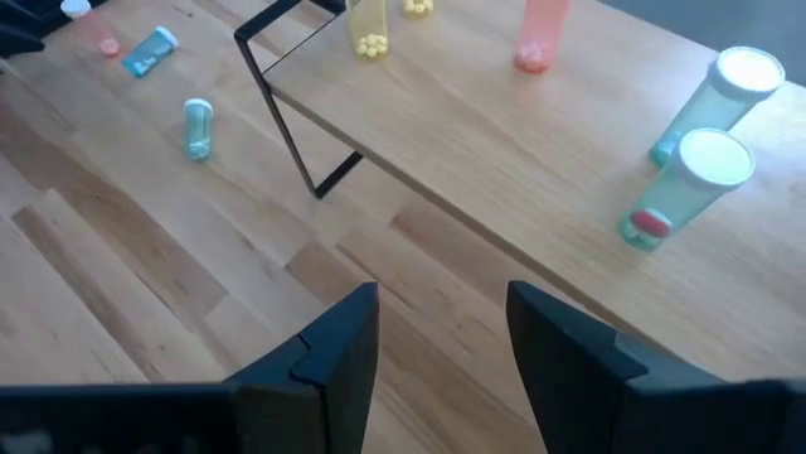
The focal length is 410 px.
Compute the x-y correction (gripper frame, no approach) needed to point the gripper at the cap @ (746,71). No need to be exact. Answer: 13cm to the right and 6cm up
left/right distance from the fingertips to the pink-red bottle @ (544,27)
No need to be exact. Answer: 6cm to the right
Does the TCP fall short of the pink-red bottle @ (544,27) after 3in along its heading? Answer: yes
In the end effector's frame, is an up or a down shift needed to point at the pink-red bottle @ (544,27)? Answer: up
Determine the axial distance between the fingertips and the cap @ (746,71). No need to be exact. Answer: 9cm
